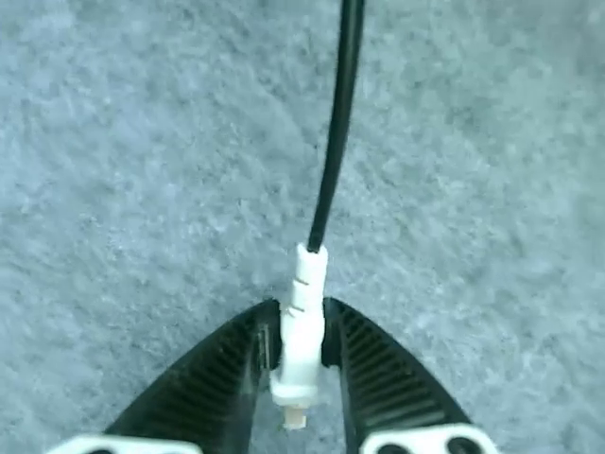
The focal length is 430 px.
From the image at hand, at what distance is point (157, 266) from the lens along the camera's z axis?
15.4cm

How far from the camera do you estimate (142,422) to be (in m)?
0.082

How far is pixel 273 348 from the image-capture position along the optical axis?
0.403 ft

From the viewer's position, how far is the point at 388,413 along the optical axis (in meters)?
0.085

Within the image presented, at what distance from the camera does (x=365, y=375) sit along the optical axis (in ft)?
0.317

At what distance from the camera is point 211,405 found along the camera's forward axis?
0.088 metres

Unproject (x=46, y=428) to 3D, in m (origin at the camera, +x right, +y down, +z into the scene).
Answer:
(-0.104, 0.078, 0.165)

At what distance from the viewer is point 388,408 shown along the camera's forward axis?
0.087 meters

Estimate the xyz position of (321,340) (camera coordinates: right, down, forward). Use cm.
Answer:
(0.2, 3.3, 12.3)

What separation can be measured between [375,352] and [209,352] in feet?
0.133

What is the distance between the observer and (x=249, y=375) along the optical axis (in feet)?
0.331

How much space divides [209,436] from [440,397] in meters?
0.047

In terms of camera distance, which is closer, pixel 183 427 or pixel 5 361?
pixel 183 427

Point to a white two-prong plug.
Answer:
[308, 278]

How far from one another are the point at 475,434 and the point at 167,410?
58 millimetres

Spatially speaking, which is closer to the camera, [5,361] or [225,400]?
[225,400]
